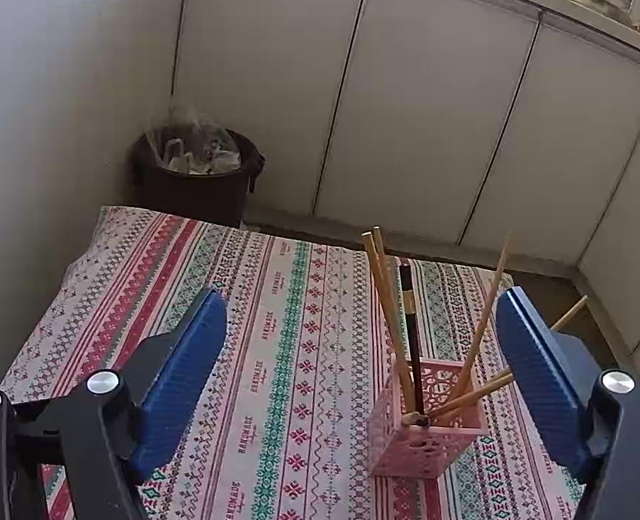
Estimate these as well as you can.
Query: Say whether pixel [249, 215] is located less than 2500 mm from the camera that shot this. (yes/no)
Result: yes
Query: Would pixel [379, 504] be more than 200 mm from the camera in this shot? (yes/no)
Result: yes
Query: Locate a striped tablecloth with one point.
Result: [251, 358]
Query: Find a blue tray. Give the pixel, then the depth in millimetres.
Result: no blue tray visible
